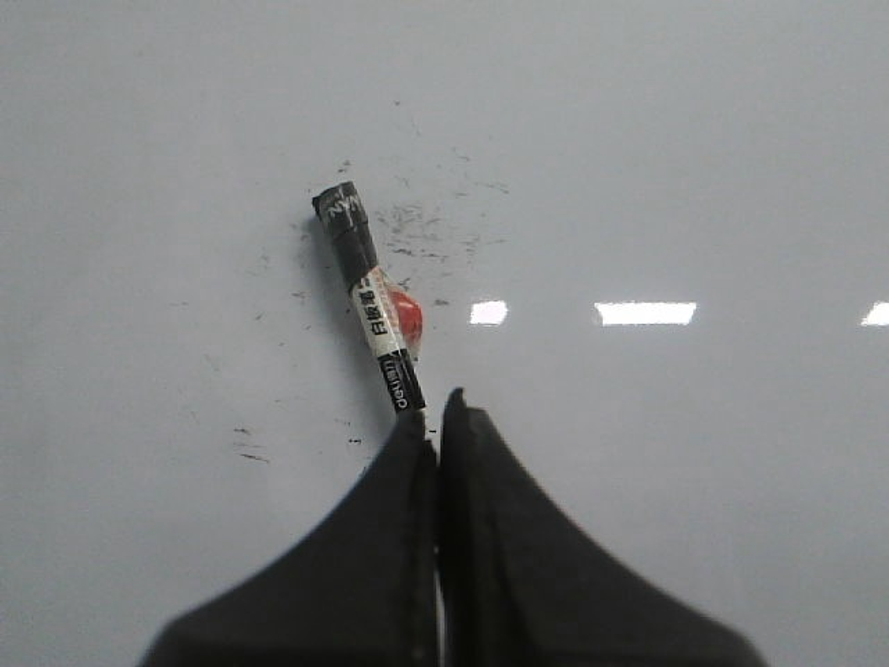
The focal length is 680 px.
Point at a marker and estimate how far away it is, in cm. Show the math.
Pixel: (338, 207)
Edge pixels: (353, 307), (392, 291)
Span in the image = sqrt((392 - 353)**2 + (307 - 291)**2) = 42 px
Actual span ~ 1.9 cm
Distance from the camera = focal length * actual span / span in the image = 680 * 1.9 / 42 = 30.8 cm
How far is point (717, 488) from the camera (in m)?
0.328
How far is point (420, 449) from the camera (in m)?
0.111
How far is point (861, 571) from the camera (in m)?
0.326
